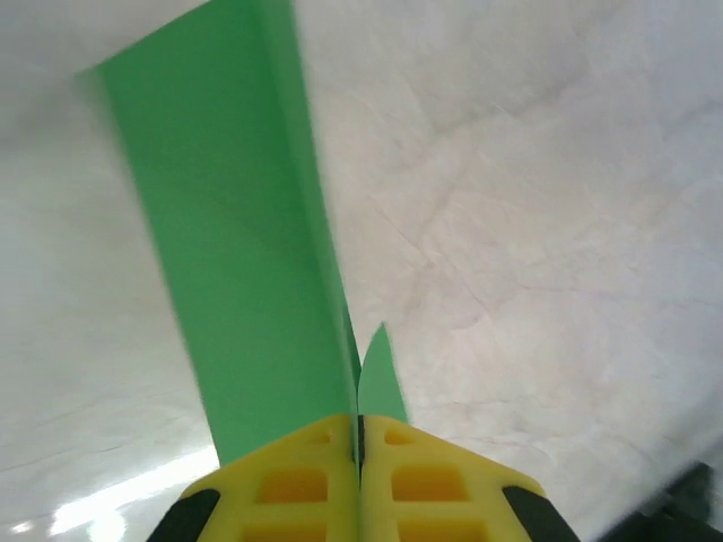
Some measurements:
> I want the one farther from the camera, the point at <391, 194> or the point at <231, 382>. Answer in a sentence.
Of the pair the point at <391, 194> and the point at <231, 382>, the one farther out is the point at <391, 194>.
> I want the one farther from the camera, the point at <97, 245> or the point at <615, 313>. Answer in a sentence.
Of the pair the point at <97, 245> and the point at <615, 313>, the one farther out is the point at <615, 313>.
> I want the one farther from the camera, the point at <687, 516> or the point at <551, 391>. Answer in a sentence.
Of the pair the point at <687, 516> and the point at <551, 391>, the one farther out is the point at <687, 516>.
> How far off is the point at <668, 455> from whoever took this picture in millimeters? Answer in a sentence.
The z-distance from the camera to the point at <668, 455> is 440 millimetres.
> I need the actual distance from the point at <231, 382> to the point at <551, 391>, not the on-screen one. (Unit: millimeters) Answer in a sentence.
The distance separating the point at <231, 382> and the point at <551, 391> is roughly 249 millimetres.
